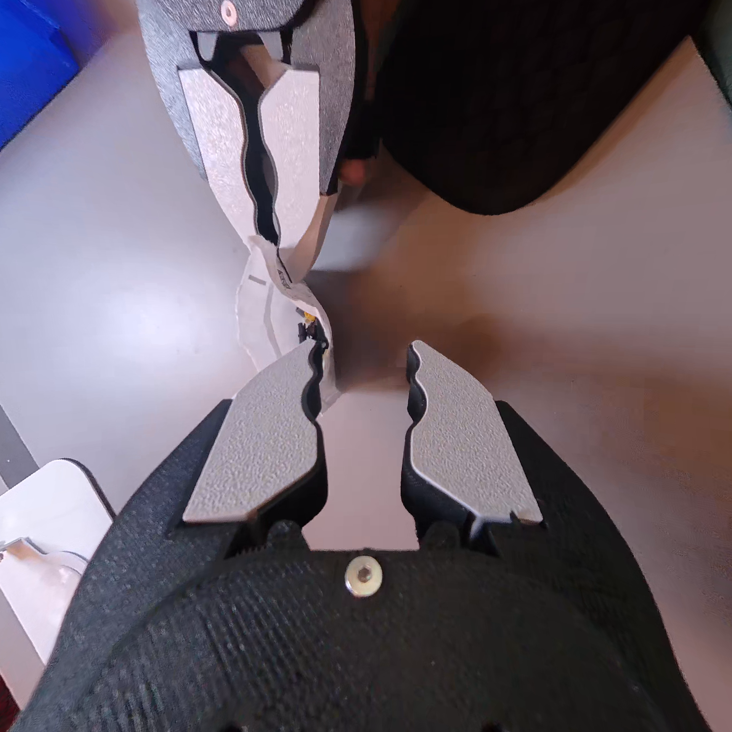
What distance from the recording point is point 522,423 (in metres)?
0.086

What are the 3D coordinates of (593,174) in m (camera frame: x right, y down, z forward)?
(0.133, -0.112, 0.180)

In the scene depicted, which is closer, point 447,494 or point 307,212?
point 447,494

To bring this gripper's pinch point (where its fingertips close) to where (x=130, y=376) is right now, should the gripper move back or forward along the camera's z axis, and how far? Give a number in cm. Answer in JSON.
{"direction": "forward", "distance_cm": 11.2}

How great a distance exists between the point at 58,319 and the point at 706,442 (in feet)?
1.579

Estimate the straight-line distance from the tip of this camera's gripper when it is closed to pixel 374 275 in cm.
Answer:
8.5

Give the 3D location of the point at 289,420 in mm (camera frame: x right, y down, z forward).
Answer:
(-21, 15, 86)

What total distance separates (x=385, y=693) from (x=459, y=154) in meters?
0.220

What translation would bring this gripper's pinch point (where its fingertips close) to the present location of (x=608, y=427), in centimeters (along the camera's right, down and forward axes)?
(15.3, 4.8, 4.9)

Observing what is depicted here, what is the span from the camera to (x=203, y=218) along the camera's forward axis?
22.9cm

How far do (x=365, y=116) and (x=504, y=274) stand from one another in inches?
4.63

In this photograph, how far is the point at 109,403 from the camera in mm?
263

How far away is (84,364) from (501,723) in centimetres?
34.7

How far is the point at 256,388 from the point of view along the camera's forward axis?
0.097 metres

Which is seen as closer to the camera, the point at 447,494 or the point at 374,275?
the point at 447,494

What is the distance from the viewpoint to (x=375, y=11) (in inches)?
4.89

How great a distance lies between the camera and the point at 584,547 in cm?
5.8

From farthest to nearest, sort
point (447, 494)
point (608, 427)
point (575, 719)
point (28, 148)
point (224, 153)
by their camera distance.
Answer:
point (28, 148), point (608, 427), point (224, 153), point (447, 494), point (575, 719)

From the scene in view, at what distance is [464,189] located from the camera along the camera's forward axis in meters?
0.182

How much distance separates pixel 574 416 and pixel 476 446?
0.159 m

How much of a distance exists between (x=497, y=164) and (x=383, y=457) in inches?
7.75

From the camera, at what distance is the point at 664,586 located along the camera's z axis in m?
0.196

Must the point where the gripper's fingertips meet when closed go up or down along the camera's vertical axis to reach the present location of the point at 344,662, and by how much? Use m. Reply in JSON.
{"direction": "down", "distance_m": 0.049}

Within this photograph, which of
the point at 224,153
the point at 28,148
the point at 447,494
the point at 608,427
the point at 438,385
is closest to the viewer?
the point at 447,494

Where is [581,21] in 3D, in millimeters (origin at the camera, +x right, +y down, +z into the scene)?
(110, -175, 156)

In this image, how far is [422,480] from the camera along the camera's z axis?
7.0cm
